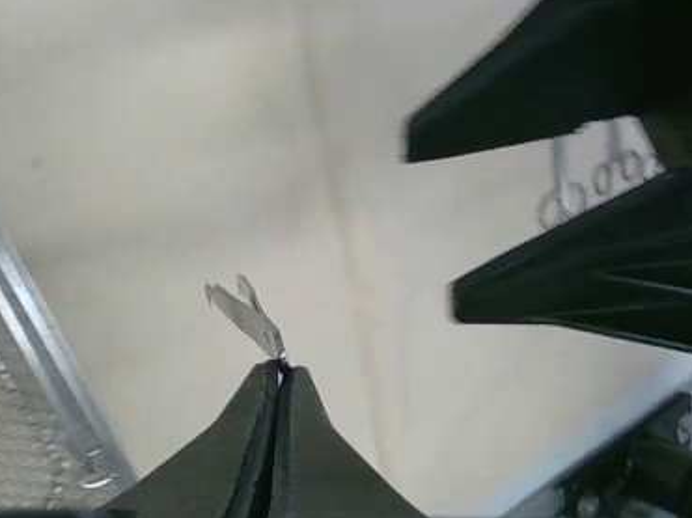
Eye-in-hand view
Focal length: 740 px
* **3D dist the point at (459, 468) to the point at (383, 103):** 274 mm
* **sensor-to-point at (55, 53) distance:** 324 mm
* **excess range of the point at (612, 429) relative to the point at (137, 418):** 297 mm
* **viewer distance to the point at (459, 468):** 542 mm
* **camera-to-point at (77, 274) distance:** 344 mm
* **the point at (383, 103) z distance from camera:** 443 mm
* **the point at (616, 327) distance from viewpoint:** 198 mm
* **est. distance the point at (137, 418) to the point at (55, 53):** 183 mm
